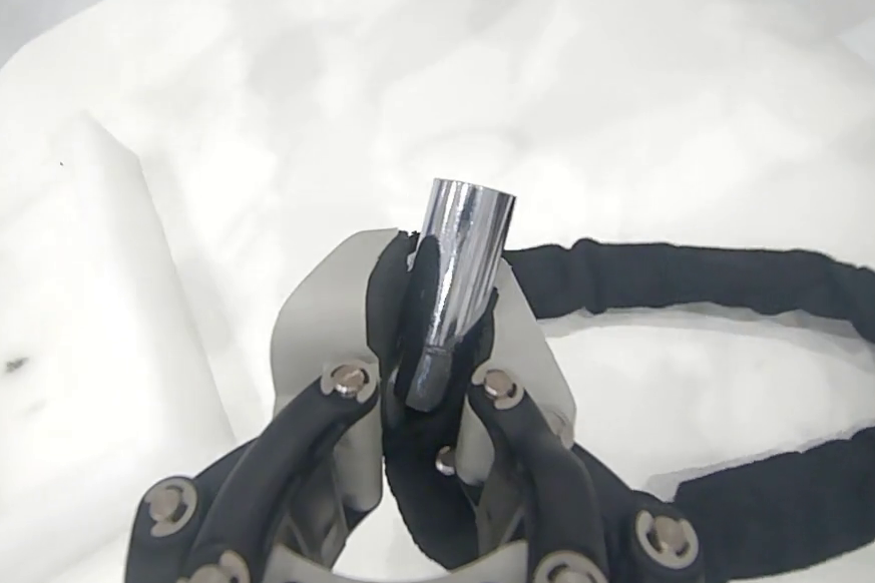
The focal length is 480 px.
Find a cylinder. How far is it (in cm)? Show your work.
Location: (467, 218)
Edges: (417, 409), (476, 186)
Size in the image = √((476 − 417)² + (409 − 186)²) = 231 px
True size ≈ 5.1 cm
Distance from the camera = focal length × true size ÷ size in the image = 480 × 5.1 ÷ 231 = 10.6 cm
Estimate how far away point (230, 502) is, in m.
0.069
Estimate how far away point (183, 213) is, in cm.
32.1
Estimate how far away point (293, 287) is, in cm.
27.2
